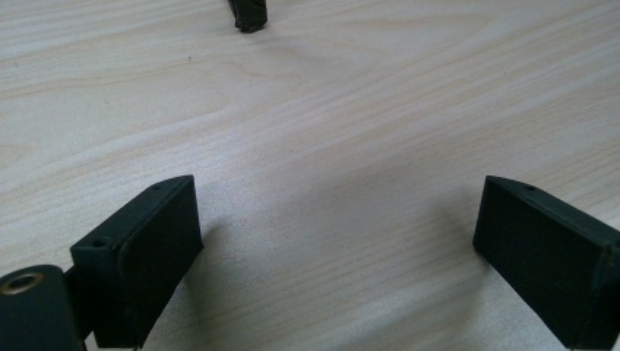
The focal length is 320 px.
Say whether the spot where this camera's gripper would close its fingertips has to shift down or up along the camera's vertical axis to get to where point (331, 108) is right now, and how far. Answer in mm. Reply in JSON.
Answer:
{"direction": "up", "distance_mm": 35}

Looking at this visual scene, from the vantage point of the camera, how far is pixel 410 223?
0.372ft

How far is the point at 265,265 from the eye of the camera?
105 mm

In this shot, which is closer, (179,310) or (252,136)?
(179,310)

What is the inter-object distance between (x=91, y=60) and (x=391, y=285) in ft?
0.535

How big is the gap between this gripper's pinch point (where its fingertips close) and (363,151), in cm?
2.5

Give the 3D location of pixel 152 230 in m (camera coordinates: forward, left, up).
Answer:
(0.071, 0.035, -0.012)

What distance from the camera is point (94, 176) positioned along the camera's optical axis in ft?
0.385

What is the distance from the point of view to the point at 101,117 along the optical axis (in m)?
0.132

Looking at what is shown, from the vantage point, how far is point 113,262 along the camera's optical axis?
0.196ft

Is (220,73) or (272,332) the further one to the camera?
(220,73)

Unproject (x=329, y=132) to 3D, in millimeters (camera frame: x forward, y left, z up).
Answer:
(132, -9, 18)

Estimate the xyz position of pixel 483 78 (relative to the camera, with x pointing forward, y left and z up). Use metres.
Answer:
(0.148, -0.083, 0.046)

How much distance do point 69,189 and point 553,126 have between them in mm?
196

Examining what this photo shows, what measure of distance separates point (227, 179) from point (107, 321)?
6.5cm

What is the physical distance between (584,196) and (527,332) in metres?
0.061

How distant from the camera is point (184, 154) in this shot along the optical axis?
4.95 inches

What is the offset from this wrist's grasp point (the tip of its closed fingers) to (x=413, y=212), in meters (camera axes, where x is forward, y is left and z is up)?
(0.003, -0.027, -0.007)

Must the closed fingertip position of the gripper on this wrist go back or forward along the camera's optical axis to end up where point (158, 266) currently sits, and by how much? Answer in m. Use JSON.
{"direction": "back", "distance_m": 0.040}

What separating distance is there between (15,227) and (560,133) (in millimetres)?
213

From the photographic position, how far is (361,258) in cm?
10.7

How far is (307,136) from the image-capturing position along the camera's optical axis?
0.430ft

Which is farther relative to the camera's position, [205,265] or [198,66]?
[198,66]

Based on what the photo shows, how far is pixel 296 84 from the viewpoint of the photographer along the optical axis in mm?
144

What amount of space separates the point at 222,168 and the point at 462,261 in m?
0.093
